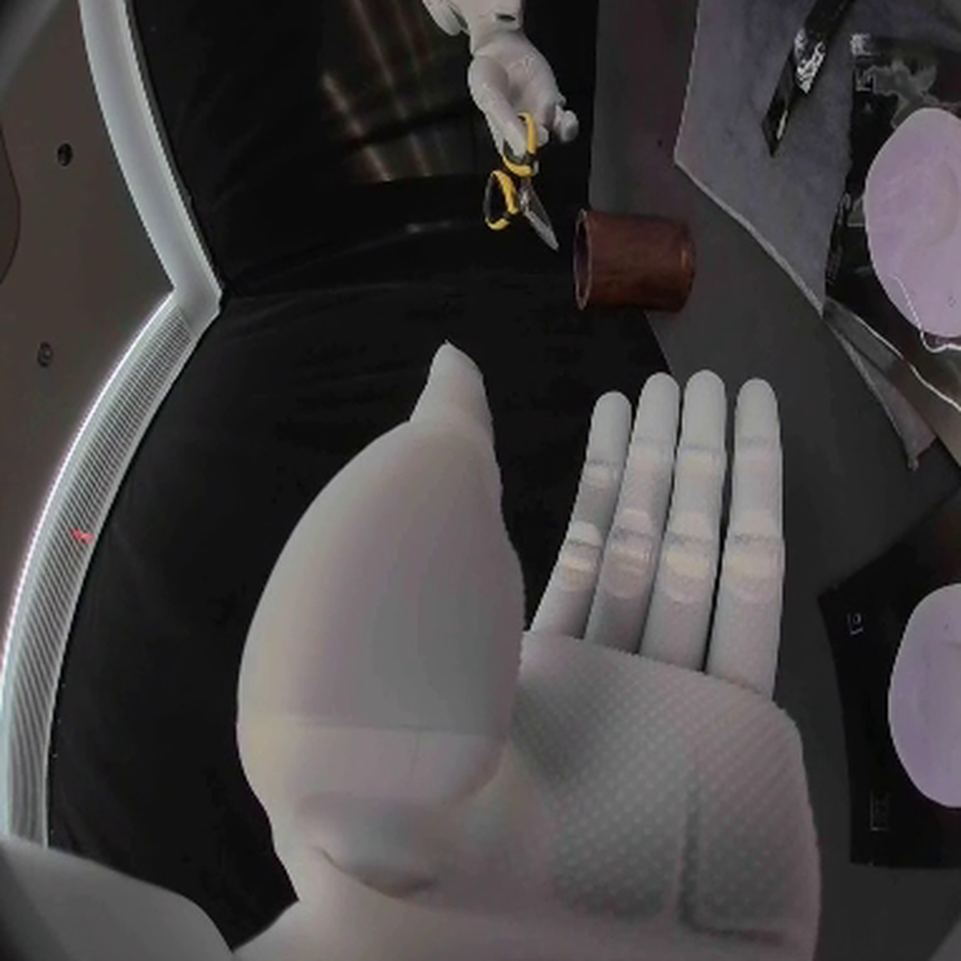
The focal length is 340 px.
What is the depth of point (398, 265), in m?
1.214
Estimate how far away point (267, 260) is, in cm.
126.4
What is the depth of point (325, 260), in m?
1.318
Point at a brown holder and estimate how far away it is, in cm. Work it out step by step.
Position in the image: (617, 257)
Edge pixels: (632, 304), (635, 216)
Span in the image = √((635 − 632)² + (304 − 216)²) = 88 px
True span ≈ 7.2 cm
Depth = focal length × true span / span in the image = 340 × 7.2 / 88 = 27.8 cm
